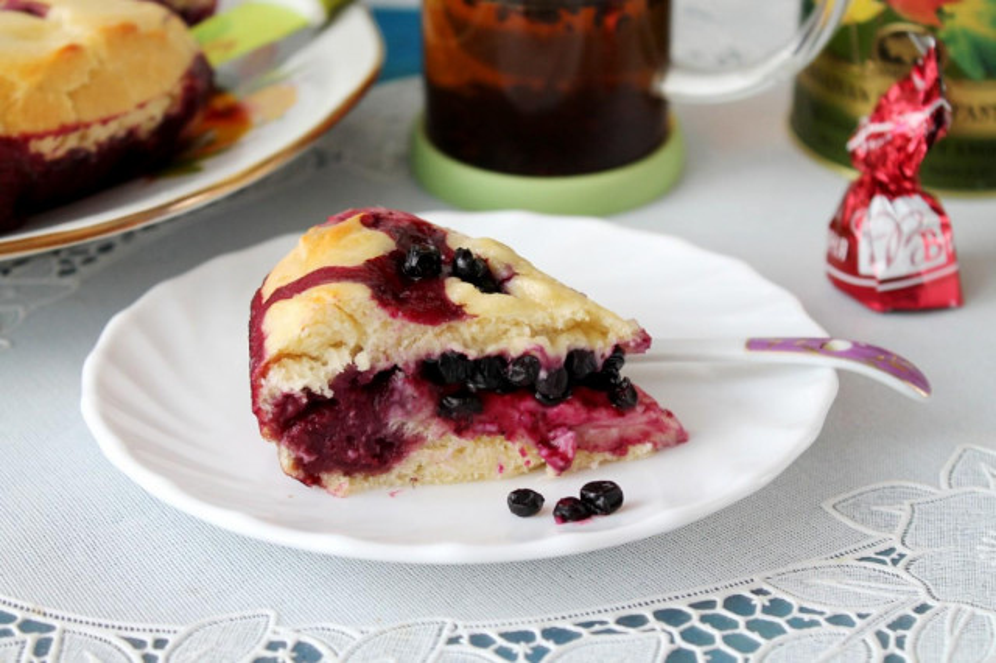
<question>Is the candy in red foil wrapper @ (895,204) in excess of 130 cm from the lens?
A) Yes
B) No</question>
<answer>B) No</answer>
<question>Which object has the greater depth, the slice of blueberry cake @ (439,361) or the green coaster @ (548,189)?
A) the slice of blueberry cake
B) the green coaster</question>
<answer>B) the green coaster</answer>
<question>Quick one: the spot at pixel (881,514) or the spot at pixel (5,89), which is farther out from the camera?
A) the spot at pixel (5,89)
B) the spot at pixel (881,514)</question>
<answer>A) the spot at pixel (5,89)</answer>
<question>What's the camera's distance to the spot at pixel (392,256)?
A) 47.7 cm
B) 22.1 cm</question>
<answer>A) 47.7 cm</answer>
<question>Tell me the distance between the spot at pixel (707,329) and the green coaster @ (548,189).
A) 1.5 cm
B) 5.6 cm
C) 2.9 cm
D) 10.7 cm</question>
<answer>D) 10.7 cm</answer>
<question>How far does the spot at pixel (707,329) lie from the point of view of this shot?
A) 51.5 cm
B) 27.8 cm
C) 177.5 cm
D) 95.7 cm</question>
<answer>A) 51.5 cm</answer>
<question>Say how far the candy in red foil wrapper @ (895,204) is from the slice of blueberry cake @ (439,361).
A) 15.7 cm
B) 43.6 cm
C) 26.2 cm</question>
<answer>A) 15.7 cm</answer>
